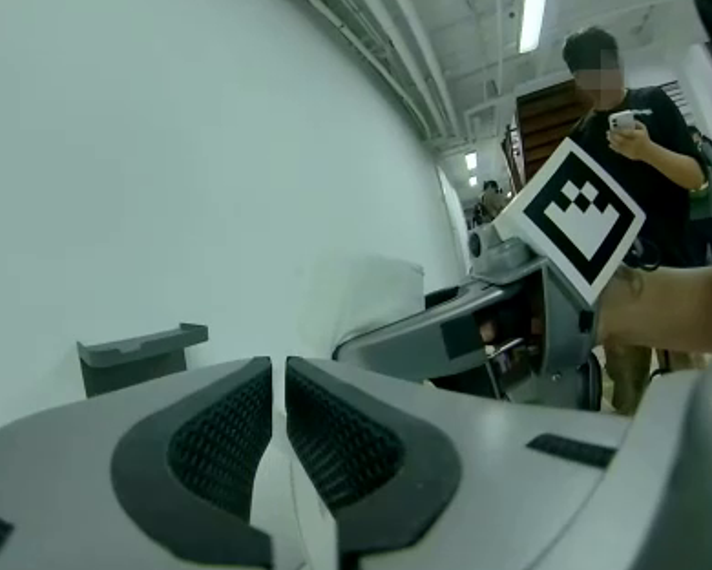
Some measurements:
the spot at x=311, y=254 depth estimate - 80.9 cm
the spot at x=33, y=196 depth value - 19.0 cm
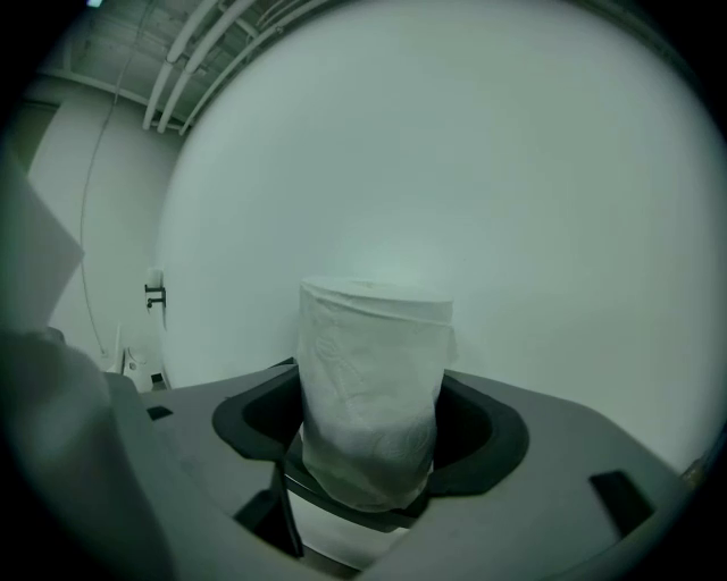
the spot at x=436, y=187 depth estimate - 13.1 cm
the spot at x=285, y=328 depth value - 19.0 cm
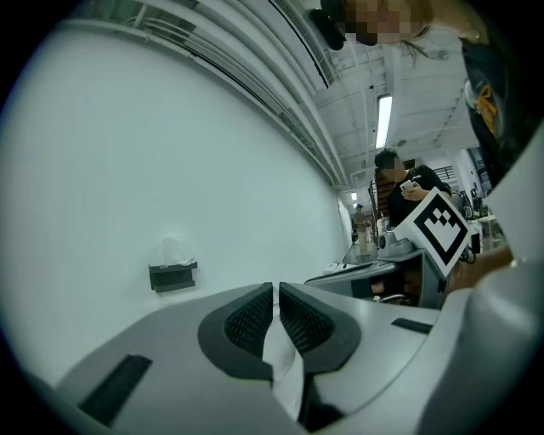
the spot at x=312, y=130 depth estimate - 148.2 cm
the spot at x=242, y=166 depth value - 85.7 cm
